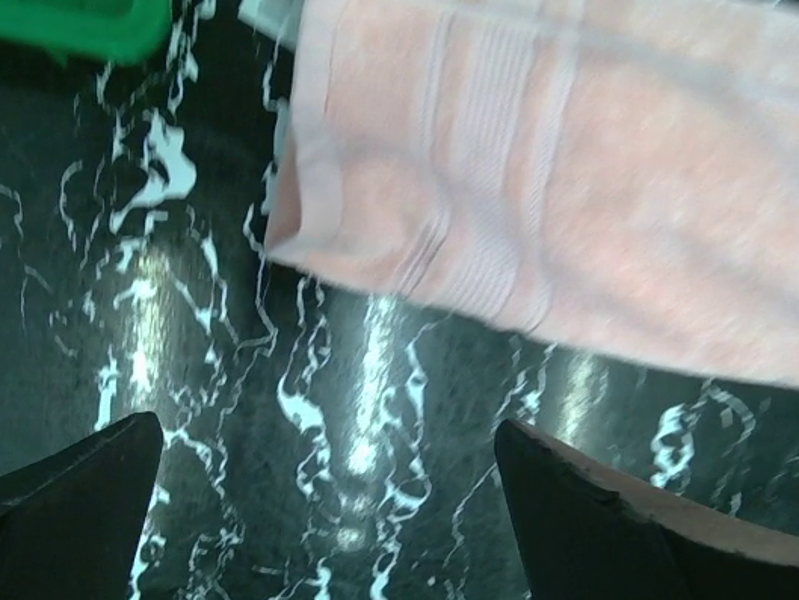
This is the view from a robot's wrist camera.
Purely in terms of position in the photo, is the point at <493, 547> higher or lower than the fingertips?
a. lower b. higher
a
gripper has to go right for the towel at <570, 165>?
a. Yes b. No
a
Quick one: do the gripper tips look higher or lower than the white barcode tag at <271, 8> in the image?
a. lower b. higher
a
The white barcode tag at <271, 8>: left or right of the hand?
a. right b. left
b
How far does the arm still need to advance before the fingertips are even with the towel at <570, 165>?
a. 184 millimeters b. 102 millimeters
a
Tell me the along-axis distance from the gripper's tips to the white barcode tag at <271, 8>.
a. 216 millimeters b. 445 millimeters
a
